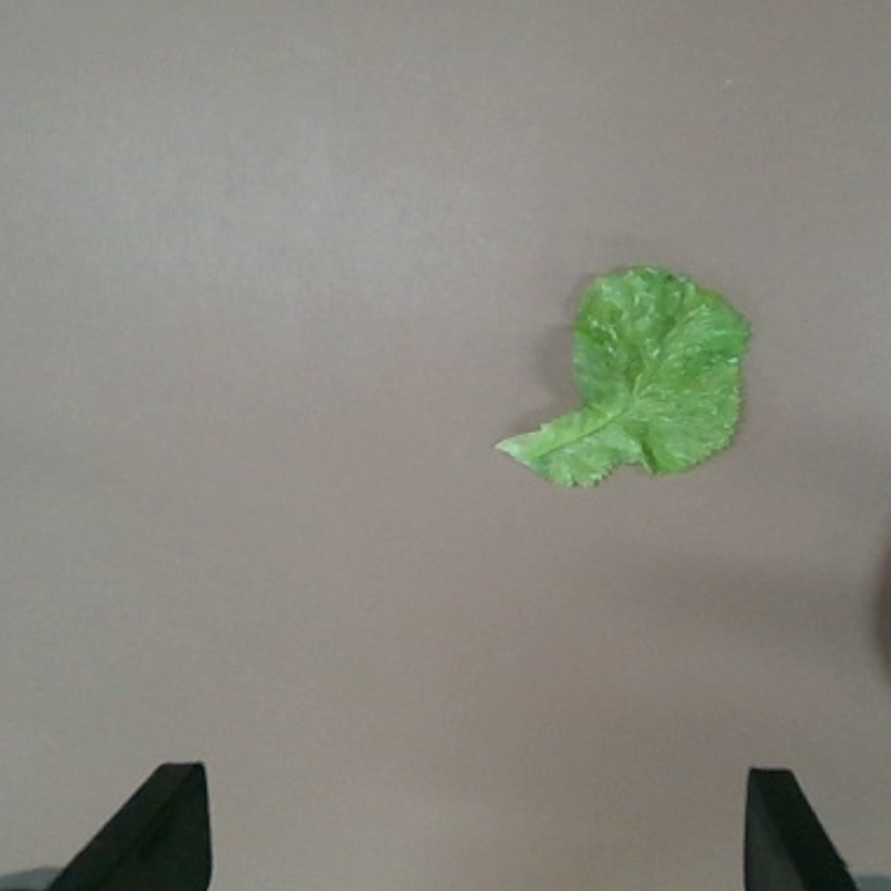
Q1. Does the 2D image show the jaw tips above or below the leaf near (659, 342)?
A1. Below.

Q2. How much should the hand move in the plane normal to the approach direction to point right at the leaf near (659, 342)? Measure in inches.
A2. Right 3.4 in / up 4.3 in.

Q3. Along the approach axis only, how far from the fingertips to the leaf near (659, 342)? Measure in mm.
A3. 415 mm.

